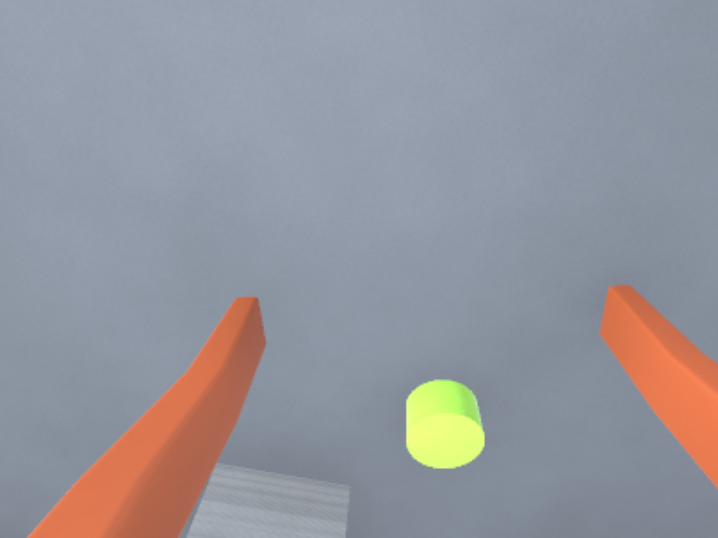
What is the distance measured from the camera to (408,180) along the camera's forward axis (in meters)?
0.099

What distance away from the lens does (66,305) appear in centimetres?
12.5

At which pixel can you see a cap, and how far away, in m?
[444, 424], 0.121 m

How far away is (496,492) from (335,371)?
0.072m

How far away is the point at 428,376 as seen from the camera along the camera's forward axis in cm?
12.9

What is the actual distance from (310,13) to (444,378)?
0.330 feet

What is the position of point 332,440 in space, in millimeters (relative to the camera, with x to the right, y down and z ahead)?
(-7, 52, 145)

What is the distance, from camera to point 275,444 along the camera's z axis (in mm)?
148

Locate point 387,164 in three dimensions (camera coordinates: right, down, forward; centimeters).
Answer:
(0.7, -2.4, 9.7)

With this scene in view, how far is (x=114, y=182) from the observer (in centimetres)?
10.5

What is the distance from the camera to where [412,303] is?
0.116 m

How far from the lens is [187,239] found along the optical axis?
112mm

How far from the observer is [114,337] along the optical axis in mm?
130
